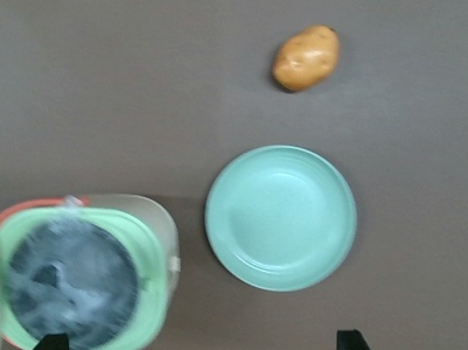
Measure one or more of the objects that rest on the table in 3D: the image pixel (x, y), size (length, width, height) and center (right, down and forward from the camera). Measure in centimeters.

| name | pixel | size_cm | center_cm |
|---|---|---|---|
| light green plate | [280, 218] | [19.7, 19.6, 2.0] | [6.4, 5.9, 62.2] |

